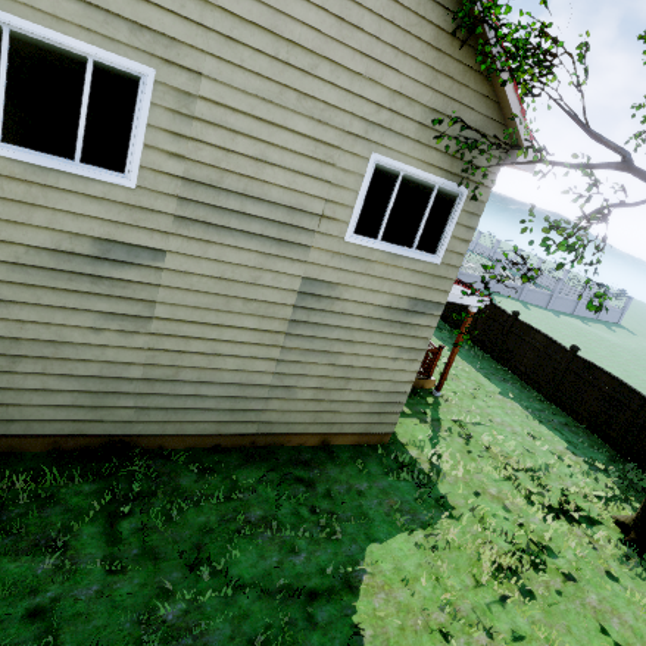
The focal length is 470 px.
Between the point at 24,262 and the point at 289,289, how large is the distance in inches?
133

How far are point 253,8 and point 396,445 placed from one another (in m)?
8.05

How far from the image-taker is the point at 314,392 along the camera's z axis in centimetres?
861

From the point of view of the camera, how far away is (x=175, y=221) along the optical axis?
6516 millimetres

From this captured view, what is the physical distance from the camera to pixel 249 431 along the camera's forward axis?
8.46m

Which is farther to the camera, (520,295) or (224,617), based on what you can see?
(520,295)

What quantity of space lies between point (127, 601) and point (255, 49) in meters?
6.64

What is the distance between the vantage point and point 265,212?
687cm

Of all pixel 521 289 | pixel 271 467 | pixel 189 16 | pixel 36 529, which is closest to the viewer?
pixel 189 16

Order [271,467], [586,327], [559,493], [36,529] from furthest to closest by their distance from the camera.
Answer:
[586,327] > [559,493] > [271,467] > [36,529]

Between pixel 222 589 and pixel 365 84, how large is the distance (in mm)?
6879

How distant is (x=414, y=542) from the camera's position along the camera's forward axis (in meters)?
7.48

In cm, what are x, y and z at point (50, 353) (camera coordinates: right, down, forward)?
(-356, 41, 670)

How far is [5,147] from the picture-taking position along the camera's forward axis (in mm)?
5581

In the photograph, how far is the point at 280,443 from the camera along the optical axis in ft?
29.1

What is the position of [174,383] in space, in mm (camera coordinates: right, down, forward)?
(-2238, 930, 7544)

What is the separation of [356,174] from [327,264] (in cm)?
145

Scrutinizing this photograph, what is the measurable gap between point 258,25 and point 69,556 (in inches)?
264

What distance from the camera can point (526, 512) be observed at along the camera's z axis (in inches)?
355

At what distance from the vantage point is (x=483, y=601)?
6.72 m

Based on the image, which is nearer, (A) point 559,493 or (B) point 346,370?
(B) point 346,370

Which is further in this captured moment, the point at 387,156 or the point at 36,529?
the point at 387,156

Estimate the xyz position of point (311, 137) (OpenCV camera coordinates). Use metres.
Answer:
(-0.13, -2.59, 6.65)
